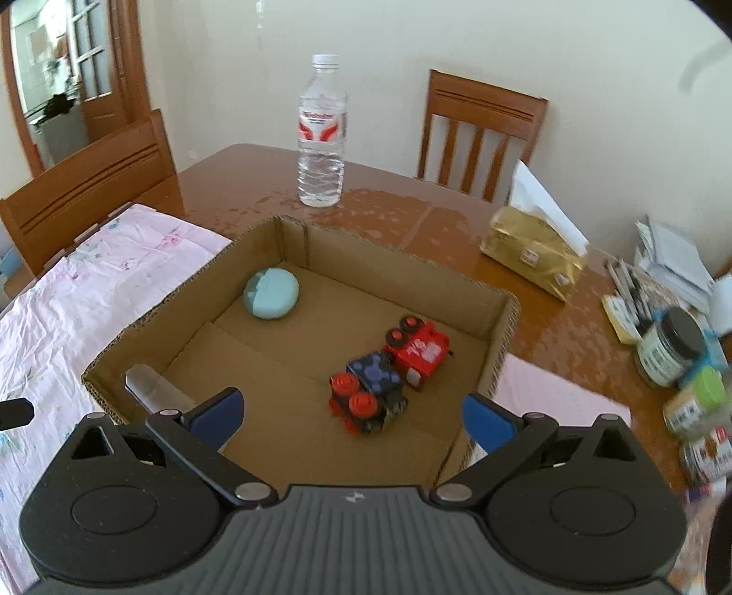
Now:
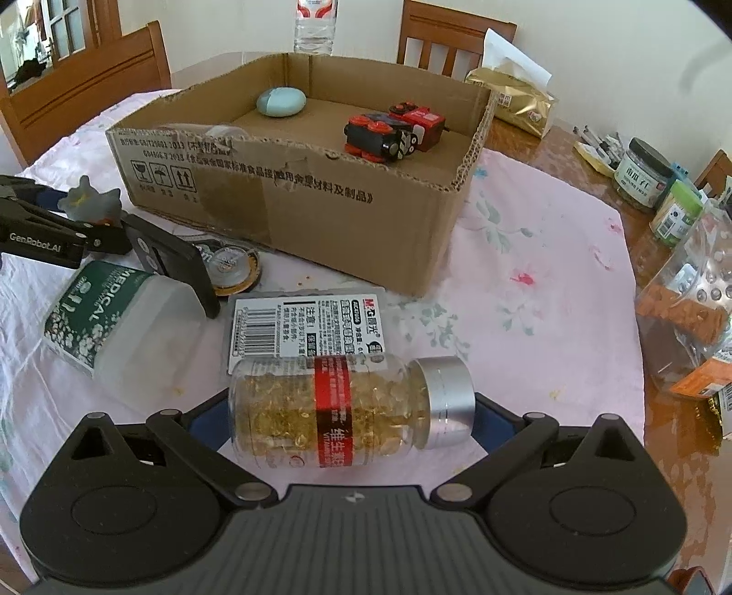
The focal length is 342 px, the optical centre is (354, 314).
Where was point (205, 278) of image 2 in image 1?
hidden
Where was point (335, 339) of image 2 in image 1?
out of view
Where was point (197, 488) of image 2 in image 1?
on the gripper
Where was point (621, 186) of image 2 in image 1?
[643, 366]
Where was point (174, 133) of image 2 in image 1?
hidden
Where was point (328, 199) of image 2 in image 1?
hidden
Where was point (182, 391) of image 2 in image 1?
out of view
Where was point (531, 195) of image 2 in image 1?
hidden
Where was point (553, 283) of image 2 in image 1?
hidden
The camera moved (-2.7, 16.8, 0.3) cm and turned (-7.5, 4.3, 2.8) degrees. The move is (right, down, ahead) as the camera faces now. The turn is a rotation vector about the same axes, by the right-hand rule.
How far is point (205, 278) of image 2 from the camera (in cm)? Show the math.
Same point in image 1: hidden, so can't triangulate
Depth by eye ≈ 15.9 cm
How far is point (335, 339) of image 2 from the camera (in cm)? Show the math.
Same point in image 1: out of view, so can't triangulate
Depth by eye ≈ 16.7 cm
